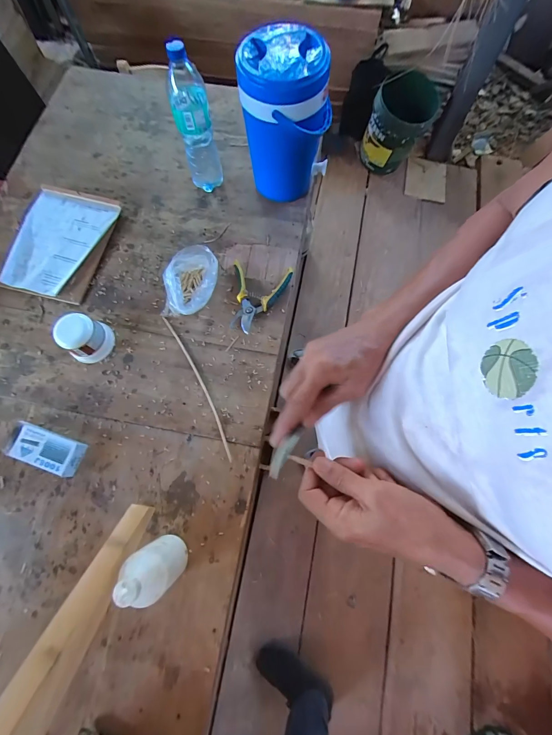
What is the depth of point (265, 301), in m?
0.67
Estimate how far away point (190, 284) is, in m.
0.62
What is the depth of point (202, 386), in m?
0.63
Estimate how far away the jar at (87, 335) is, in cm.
62.9
